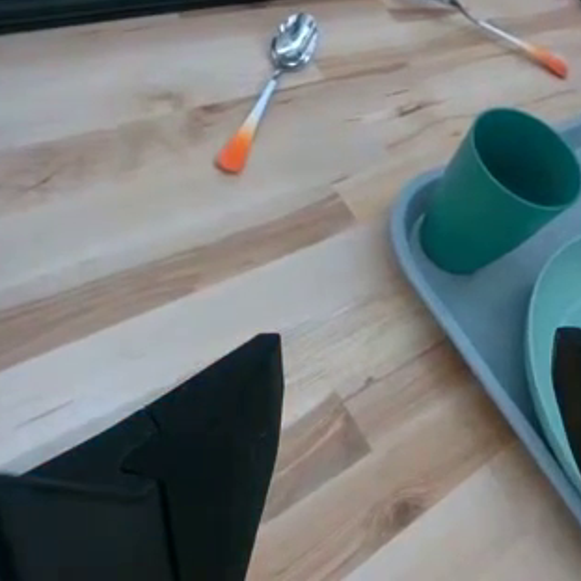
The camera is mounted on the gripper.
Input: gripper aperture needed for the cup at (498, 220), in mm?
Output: 66 millimetres
